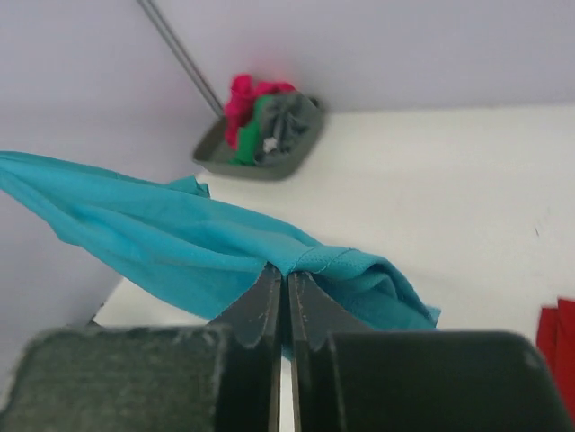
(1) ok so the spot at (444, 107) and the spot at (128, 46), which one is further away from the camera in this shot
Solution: Farther: the spot at (128, 46)
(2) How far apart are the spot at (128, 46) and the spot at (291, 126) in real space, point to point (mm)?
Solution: approx 473 mm
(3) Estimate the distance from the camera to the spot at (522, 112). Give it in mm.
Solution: It's about 654 mm away.
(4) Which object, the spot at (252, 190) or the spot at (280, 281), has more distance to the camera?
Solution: The spot at (252, 190) is deeper.
